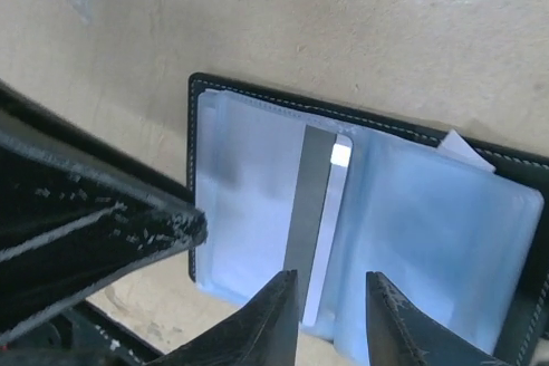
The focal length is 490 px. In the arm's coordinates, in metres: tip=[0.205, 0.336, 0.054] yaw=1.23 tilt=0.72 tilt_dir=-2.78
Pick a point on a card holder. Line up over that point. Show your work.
Card holder: pixel (541, 310)
Spot straight below the gripper: (377, 250)
Error right in the image: about 0.057 m
Error up in the image: about -0.013 m
Image right, in the arm's axes = (cos(yaw), sin(yaw)) = (cos(1.23), sin(1.23)) = (0.334, 0.942)
Image up, in the arm's axes = (-sin(yaw), cos(yaw)) = (-0.942, 0.334)
Move = error right * image right + error up * image up = 0.057 * (0.334, 0.942) + (-0.013) * (-0.942, 0.334) = (0.031, 0.049) m
New position = tip + move = (0.205, 0.336) + (0.031, 0.049) = (0.236, 0.385) m
Length of the move = sqrt(0.031^2 + 0.049^2) = 0.058 m
Already lined up (within 0.02 m)? 0.058 >= 0.02, so no
